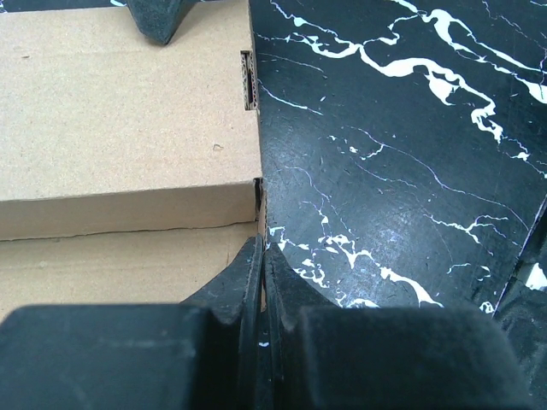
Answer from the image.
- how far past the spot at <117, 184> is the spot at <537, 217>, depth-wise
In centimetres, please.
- 5.2 centimeters.
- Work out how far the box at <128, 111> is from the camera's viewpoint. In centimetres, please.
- 13.5 centimeters.
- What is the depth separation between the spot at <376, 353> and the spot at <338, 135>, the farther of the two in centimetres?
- 16.1 centimeters.
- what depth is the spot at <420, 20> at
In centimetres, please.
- 21.3 centimeters.
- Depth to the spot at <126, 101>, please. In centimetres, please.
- 13.6 centimeters.
